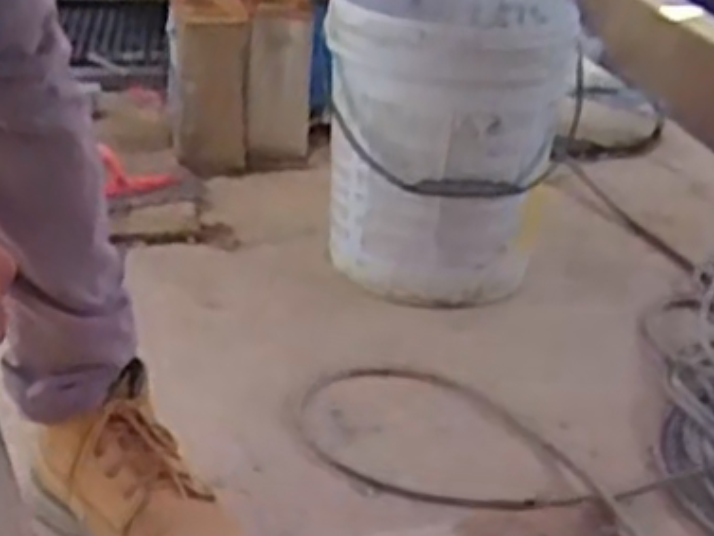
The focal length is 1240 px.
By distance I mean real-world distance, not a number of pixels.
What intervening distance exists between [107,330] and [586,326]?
0.735 meters

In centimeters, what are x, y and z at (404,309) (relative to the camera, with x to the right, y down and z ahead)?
(5.7, 5.0, 149.6)

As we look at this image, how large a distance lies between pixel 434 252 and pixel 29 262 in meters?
0.634

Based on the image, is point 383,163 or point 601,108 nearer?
point 383,163

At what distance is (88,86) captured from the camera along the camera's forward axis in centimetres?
203.6

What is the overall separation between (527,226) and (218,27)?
0.559 meters

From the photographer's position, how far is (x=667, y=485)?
120.4 centimetres

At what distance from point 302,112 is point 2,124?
1.058 metres

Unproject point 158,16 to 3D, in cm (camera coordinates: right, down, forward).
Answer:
(-36.4, -46.2, 228.1)

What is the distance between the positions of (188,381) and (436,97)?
416 millimetres

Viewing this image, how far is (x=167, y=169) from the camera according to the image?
1.779 meters

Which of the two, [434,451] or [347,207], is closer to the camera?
[434,451]

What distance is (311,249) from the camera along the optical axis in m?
1.605

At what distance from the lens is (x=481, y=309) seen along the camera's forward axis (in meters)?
1.527

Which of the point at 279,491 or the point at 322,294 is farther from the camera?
the point at 322,294

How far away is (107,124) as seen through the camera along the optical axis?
6.519 ft

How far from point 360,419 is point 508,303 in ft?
1.134

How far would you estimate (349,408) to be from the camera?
129.2 centimetres

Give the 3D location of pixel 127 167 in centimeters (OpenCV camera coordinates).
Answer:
(-32.2, -14.1, 174.8)

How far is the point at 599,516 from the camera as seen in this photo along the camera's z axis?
1.135 meters

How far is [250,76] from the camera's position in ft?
6.029

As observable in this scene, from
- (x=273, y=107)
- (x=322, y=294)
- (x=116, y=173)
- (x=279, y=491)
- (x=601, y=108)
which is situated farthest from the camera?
(x=601, y=108)

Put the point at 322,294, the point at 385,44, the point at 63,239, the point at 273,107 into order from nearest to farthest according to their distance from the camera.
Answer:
the point at 63,239
the point at 385,44
the point at 322,294
the point at 273,107
